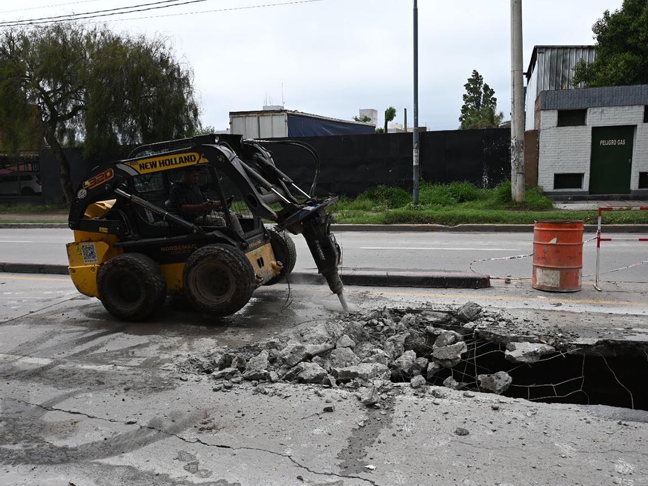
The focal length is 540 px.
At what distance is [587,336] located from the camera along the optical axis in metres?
5.02

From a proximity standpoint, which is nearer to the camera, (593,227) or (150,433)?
(150,433)

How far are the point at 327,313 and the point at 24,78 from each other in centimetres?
2041

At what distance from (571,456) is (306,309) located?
12.2ft

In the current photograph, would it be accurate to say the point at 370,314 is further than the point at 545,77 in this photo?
No

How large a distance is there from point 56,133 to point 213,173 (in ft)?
63.9

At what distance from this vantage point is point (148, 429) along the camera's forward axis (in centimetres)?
362

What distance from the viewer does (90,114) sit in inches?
827

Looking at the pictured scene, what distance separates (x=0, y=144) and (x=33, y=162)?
3809 mm

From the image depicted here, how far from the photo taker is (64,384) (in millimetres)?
4426

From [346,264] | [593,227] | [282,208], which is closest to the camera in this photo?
[282,208]

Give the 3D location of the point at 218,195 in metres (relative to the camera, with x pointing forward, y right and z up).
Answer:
(6.29, -1.22, 0.54)

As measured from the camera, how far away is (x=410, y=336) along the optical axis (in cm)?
533

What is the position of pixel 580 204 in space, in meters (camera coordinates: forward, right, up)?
(16.87, 7.95, 1.20)

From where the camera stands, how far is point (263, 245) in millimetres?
6501

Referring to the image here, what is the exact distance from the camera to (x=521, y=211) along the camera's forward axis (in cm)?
1581

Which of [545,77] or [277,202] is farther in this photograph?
[545,77]

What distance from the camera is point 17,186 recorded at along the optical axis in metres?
24.3

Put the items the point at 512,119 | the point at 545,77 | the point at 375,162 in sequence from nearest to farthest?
the point at 512,119 < the point at 375,162 < the point at 545,77

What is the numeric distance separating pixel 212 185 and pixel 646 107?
16162mm

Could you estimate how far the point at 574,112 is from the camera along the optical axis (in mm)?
17827

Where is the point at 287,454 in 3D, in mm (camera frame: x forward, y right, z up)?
(3249, -216, -1260)

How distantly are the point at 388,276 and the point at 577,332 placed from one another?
2.97 meters
